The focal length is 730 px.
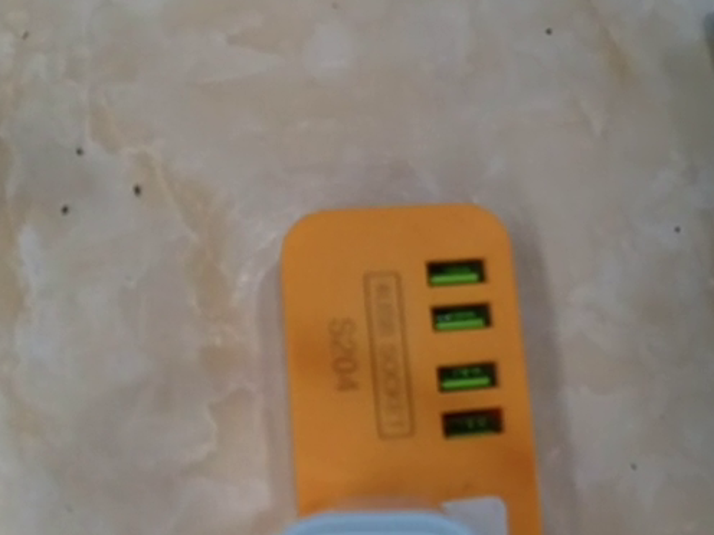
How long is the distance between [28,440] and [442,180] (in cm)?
12.1

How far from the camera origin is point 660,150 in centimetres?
20.1

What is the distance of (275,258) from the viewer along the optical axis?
179 millimetres

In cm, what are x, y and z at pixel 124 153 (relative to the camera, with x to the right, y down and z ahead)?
(-5.8, -2.9, 17.8)

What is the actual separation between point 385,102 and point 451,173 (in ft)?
0.084

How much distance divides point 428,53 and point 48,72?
0.102 m

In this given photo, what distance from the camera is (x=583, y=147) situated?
197 millimetres

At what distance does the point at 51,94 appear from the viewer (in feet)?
0.586

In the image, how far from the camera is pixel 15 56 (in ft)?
0.588

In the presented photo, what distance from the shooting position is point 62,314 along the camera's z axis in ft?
0.553

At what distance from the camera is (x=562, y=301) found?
7.37 inches

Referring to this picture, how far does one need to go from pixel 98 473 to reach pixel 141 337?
0.034 m

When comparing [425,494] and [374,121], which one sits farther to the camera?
[374,121]

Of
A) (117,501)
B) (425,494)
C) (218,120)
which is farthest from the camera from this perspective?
(218,120)

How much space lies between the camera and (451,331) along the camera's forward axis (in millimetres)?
149

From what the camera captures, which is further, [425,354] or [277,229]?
[277,229]

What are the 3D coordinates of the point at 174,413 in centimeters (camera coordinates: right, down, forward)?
(-4.3, 3.4, 16.8)

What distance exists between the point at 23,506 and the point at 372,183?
0.380 feet

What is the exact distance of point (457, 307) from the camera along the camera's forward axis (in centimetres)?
15.1

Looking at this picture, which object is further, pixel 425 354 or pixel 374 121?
pixel 374 121

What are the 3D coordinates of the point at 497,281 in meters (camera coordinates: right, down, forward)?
(0.029, 0.003, 0.152)

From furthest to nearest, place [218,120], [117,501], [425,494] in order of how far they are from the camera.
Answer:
1. [218,120]
2. [117,501]
3. [425,494]

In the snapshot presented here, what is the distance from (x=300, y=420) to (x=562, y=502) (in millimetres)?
77
